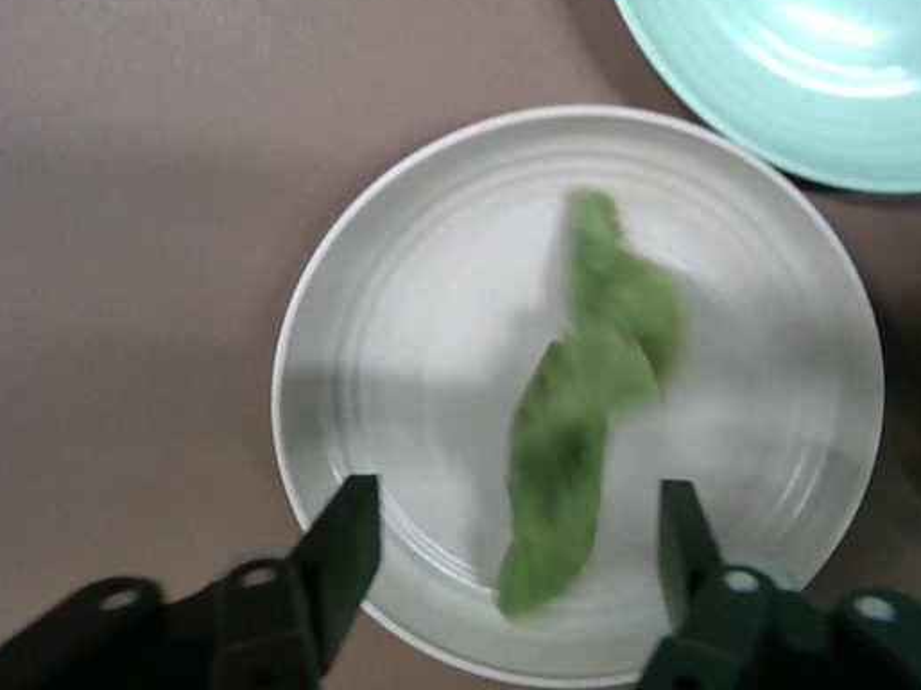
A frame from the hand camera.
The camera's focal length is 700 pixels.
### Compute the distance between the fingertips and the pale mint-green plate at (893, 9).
Around 19.4 cm, I'd say.

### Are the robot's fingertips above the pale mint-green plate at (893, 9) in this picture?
No.

